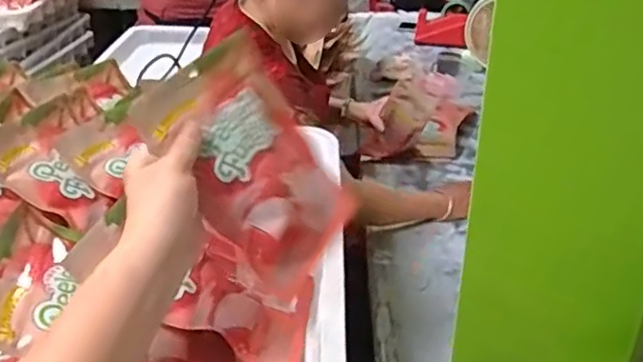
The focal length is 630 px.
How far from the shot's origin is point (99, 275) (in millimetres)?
424

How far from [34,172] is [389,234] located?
25.16 inches

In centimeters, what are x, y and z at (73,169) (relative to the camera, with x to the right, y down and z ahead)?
(-24.3, -1.2, 61.5)

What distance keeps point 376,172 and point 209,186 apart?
813mm

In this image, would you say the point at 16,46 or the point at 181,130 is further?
the point at 16,46

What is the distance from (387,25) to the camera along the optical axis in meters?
2.11

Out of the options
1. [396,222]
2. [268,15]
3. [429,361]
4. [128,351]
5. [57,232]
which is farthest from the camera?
[396,222]

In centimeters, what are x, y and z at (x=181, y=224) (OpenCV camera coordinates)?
(-10.0, 3.1, 44.5)

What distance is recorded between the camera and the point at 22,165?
0.59 metres

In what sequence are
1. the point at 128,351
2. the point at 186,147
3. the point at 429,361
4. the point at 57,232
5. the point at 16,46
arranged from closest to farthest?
the point at 128,351, the point at 186,147, the point at 57,232, the point at 429,361, the point at 16,46

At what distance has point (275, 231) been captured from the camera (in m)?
0.55

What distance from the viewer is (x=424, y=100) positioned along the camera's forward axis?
1.17 meters

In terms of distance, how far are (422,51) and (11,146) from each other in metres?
1.51

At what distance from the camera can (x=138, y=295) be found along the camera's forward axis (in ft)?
1.38

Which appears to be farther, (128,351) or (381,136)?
(381,136)

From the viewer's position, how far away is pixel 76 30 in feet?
7.90

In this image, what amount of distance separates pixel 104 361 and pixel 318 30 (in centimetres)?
72.0

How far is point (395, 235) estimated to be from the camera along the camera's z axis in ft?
3.55

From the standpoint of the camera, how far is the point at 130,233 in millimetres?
440

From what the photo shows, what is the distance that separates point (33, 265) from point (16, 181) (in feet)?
0.32

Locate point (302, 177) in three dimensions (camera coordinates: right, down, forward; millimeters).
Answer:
(-18, -3, 620)

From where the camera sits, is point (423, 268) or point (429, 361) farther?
point (423, 268)

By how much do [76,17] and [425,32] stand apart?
1383mm
